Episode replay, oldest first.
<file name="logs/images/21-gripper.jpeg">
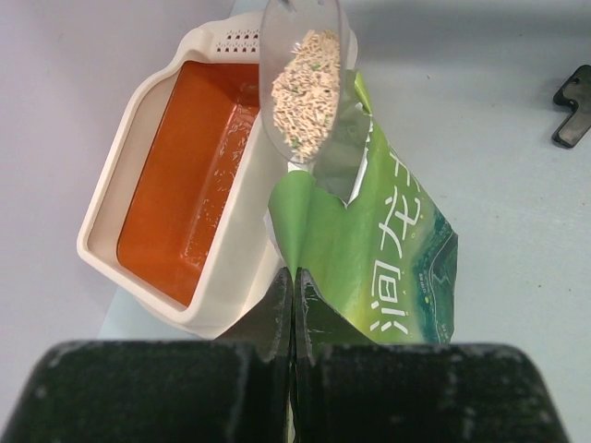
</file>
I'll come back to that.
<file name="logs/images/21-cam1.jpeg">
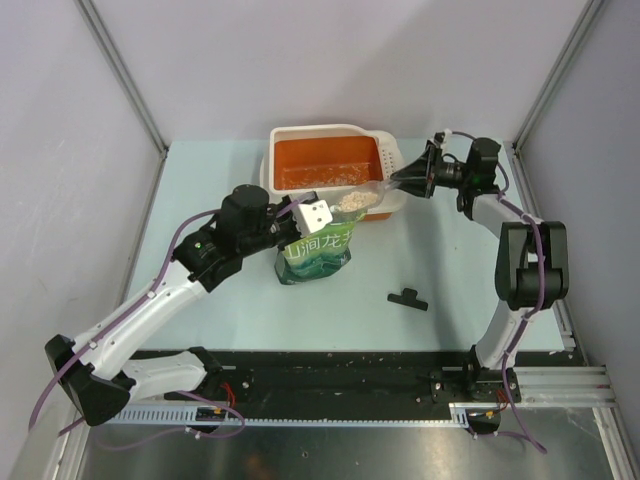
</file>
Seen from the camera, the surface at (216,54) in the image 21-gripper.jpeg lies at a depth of 49 cm.
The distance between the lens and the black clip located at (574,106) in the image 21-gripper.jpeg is 35 cm.
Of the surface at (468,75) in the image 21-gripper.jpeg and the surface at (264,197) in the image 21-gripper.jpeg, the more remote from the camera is the surface at (468,75) in the image 21-gripper.jpeg.
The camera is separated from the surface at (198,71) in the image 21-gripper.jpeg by 52 cm.
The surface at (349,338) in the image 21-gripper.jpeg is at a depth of 8 cm.
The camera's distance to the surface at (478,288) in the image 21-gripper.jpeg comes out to 37 cm.
